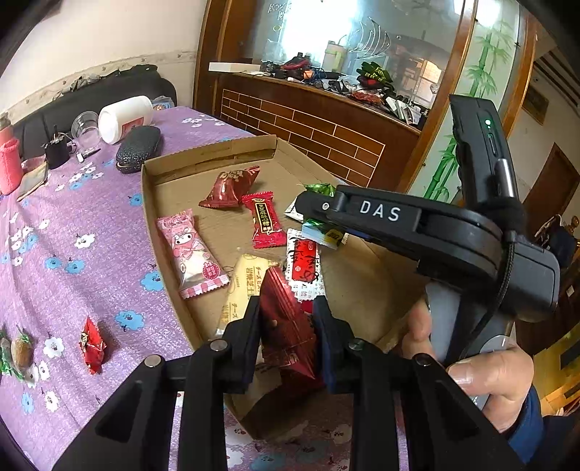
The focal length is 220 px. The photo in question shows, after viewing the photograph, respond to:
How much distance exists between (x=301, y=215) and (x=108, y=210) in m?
0.24

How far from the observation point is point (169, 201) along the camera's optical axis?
0.768 ft

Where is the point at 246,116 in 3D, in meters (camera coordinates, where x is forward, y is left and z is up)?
(1.023, 0.223, 0.668)

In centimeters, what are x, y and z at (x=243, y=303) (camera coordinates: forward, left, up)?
(15.9, 3.4, -4.4)

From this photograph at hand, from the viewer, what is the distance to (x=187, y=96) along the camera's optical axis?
1.34m

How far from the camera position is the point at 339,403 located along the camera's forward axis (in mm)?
129

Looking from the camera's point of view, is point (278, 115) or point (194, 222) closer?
point (194, 222)

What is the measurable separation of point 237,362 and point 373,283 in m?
0.17

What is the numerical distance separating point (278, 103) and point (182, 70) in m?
1.08

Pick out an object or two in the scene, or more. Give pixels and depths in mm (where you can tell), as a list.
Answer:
- clear glass (85,125)
- small red candy (92,344)
- black case (138,149): 257 mm
- white-and-red sachet (305,261): 188 mm
- pale yellow packet (247,279): 172 mm
- purple flowered tablecloth (73,217)

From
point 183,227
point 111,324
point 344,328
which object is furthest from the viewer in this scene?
point 183,227

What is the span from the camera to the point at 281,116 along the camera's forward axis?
890 mm

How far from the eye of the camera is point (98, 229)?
0.599 feet

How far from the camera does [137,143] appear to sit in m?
0.27

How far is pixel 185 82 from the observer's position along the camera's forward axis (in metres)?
1.26

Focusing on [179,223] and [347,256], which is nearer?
[179,223]

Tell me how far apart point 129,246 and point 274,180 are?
0.20 meters

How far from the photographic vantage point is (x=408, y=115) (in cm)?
63.6
